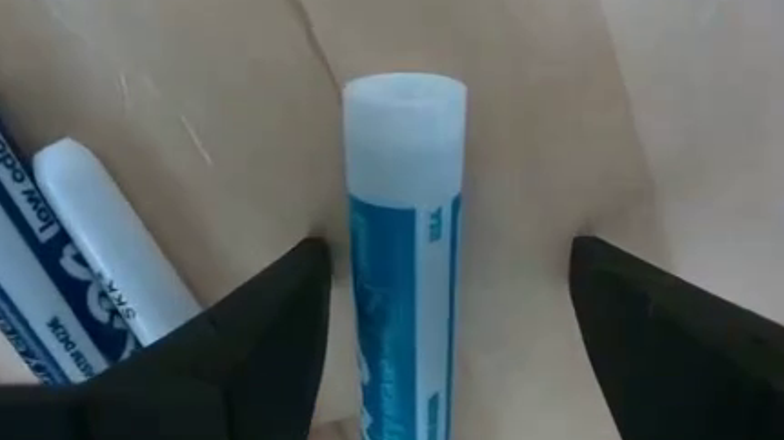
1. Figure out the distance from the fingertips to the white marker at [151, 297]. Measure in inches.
2.0
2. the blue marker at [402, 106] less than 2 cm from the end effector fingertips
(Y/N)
N
